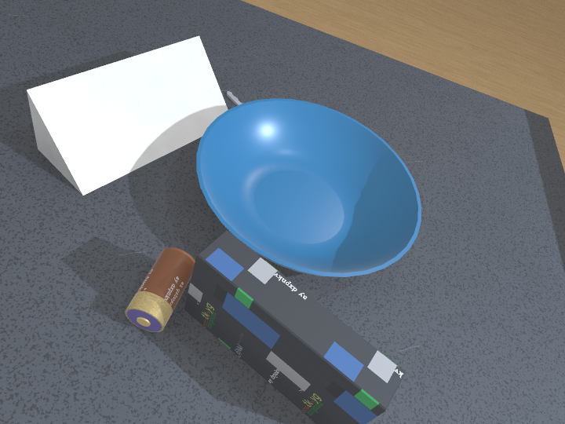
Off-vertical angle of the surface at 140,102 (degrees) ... 46
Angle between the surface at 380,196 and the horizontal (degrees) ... 42
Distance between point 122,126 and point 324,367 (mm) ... 244
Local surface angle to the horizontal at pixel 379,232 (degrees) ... 39
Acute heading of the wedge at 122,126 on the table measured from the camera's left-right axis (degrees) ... 49
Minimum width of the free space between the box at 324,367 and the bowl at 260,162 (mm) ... 18
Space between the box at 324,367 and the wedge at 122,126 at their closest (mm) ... 117
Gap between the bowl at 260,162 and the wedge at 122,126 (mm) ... 39
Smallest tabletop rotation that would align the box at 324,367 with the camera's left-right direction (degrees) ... 36
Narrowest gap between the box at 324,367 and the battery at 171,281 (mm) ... 4
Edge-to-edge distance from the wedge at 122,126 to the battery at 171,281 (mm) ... 82
